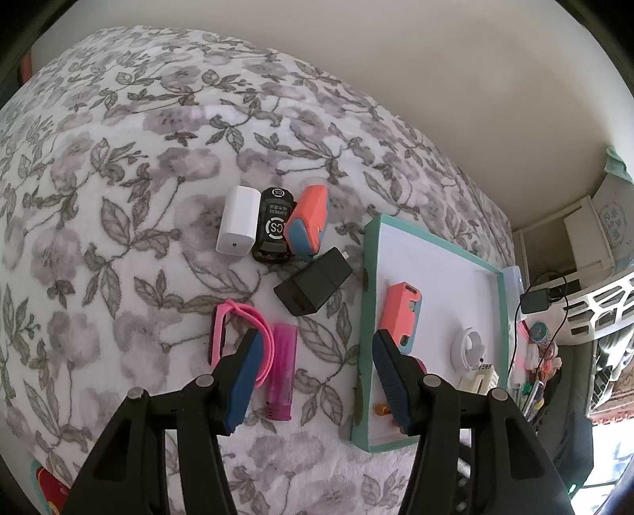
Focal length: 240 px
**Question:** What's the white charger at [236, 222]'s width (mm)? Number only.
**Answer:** 27

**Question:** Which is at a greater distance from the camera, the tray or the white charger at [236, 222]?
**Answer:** tray

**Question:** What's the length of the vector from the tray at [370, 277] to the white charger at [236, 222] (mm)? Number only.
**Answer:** 128

